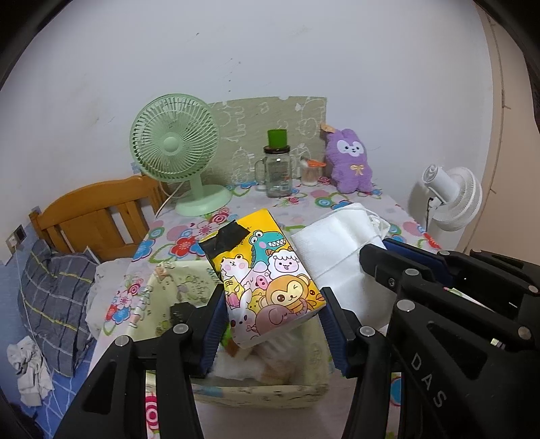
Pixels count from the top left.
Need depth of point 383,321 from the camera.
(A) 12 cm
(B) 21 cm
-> (A) 12 cm
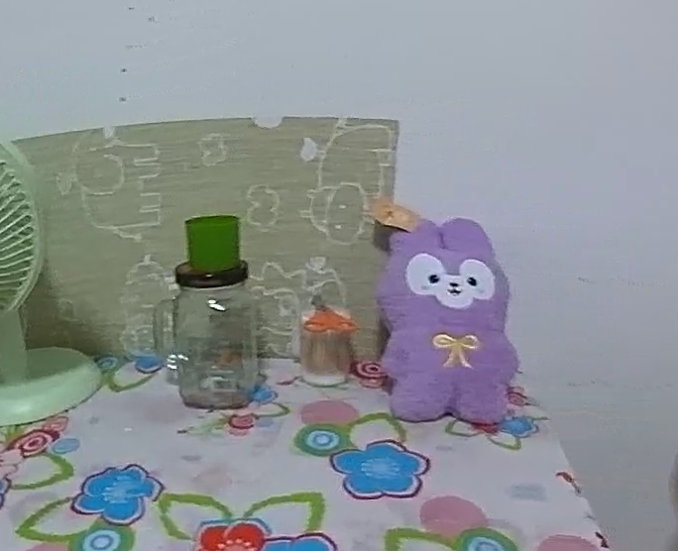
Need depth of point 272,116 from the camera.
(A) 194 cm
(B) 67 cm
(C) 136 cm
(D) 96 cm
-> (B) 67 cm
